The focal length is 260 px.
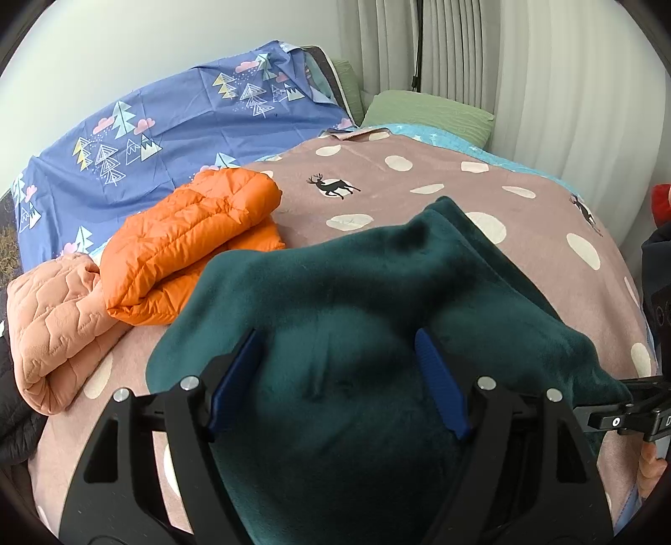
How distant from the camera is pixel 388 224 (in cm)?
32.2

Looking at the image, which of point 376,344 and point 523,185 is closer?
point 376,344

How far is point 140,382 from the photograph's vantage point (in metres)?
0.185

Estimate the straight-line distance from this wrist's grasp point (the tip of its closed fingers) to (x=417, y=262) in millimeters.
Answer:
57

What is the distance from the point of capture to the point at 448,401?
72 mm

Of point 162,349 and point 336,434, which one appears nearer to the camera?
point 336,434

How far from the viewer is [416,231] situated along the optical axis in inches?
5.82

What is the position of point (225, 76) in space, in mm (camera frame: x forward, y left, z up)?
(708, 413, 717)

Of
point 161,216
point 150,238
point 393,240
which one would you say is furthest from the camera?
point 161,216

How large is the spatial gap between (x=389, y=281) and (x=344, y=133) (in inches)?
27.97

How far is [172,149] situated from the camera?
68.4 cm

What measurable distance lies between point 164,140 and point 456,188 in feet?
2.919

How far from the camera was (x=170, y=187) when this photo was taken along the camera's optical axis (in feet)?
2.265

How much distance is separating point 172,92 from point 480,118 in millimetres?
1078

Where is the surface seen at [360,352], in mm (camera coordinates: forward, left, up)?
(101, -10, -34)

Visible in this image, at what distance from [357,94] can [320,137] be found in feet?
1.792

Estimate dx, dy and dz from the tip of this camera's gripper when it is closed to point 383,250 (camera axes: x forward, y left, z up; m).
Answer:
(0.005, -0.025, 0.044)

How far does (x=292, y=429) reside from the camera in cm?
8.1

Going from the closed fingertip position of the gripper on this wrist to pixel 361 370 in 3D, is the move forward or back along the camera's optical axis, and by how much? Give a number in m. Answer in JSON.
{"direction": "back", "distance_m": 0.034}

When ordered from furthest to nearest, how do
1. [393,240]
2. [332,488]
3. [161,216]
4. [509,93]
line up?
[509,93]
[161,216]
[393,240]
[332,488]

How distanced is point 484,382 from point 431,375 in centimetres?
2.5

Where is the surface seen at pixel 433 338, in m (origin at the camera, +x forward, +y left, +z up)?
(0.097, -0.039, -0.029)

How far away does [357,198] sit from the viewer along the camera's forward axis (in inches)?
18.73

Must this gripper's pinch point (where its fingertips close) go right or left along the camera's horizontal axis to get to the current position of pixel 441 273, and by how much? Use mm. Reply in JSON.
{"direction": "right", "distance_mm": 55}

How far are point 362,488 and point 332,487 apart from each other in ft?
0.035

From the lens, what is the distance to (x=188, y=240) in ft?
0.704

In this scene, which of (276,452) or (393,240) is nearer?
(276,452)
